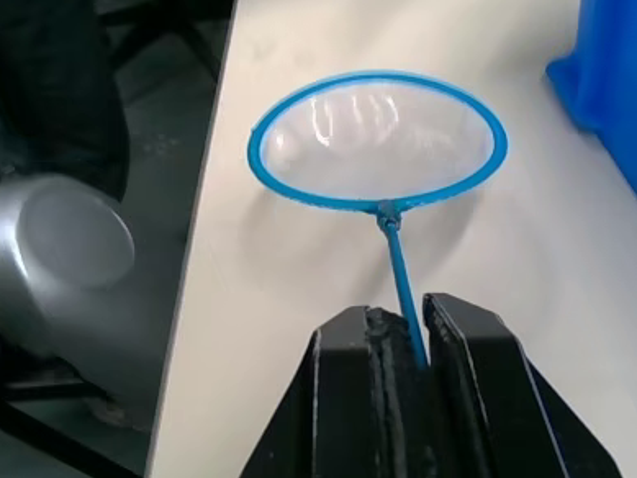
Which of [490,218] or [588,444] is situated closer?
[588,444]

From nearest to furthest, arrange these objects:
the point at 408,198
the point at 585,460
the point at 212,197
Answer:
the point at 585,460 → the point at 408,198 → the point at 212,197

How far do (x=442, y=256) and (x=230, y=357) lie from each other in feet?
0.24

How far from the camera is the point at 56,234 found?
320mm

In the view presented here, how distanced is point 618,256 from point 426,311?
131mm

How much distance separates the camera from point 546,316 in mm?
184

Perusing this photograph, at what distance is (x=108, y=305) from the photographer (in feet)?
1.07

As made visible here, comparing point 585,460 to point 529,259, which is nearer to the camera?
point 585,460

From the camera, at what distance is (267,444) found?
0.07 m

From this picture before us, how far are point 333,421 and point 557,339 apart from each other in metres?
0.13

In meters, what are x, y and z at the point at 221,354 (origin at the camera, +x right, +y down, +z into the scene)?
(-0.028, 0.034, 0.191)

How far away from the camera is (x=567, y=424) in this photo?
0.07 m

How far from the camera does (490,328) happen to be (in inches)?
2.98

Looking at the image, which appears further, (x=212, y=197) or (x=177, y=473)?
(x=212, y=197)

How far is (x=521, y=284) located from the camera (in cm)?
19.4

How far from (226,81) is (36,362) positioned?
0.571 feet

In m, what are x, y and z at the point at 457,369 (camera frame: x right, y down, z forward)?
(0.016, 0.015, 0.071)

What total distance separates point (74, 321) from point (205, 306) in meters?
0.14

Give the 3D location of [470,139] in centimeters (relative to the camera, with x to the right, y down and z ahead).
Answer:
(4.4, -2.8, 18.1)

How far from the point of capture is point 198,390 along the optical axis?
0.18m

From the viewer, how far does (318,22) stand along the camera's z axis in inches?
13.08

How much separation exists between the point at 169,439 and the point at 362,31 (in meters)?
0.22

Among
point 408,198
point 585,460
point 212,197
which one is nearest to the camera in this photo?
point 585,460
